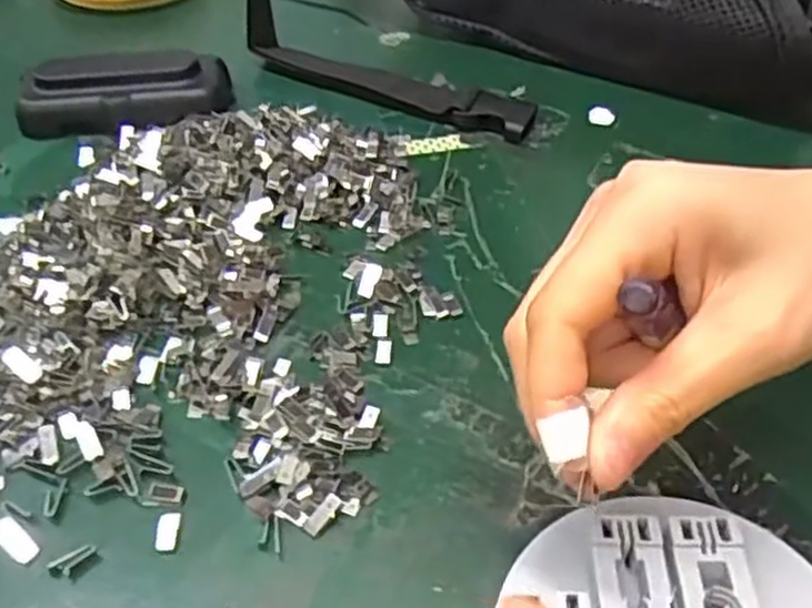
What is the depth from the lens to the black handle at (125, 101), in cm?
43.2
